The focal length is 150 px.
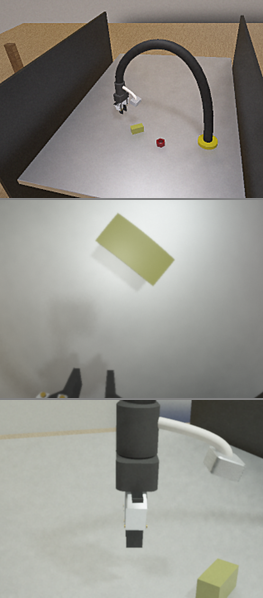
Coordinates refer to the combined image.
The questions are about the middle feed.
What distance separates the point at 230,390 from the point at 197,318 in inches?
8.53

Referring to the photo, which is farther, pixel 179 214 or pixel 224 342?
pixel 224 342

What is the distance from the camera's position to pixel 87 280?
161mm

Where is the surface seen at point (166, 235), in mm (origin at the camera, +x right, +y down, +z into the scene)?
(39, -69, 156)

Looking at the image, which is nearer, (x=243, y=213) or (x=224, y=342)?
(x=243, y=213)

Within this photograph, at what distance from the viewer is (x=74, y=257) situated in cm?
15.3

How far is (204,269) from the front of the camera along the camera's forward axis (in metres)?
0.169

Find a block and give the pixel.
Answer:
(135, 249)

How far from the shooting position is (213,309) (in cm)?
18.3

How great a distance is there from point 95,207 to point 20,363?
0.812ft

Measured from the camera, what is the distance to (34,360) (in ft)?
0.597

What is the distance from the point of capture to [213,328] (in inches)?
7.53

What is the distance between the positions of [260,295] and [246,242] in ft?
0.287

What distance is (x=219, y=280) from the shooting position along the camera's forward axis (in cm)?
17.4

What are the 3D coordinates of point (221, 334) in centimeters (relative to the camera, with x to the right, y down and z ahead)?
(13.3, 4.9, 19.5)

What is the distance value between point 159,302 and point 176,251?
2.39 inches

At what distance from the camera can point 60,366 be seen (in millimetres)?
187

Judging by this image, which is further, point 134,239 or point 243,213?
point 243,213
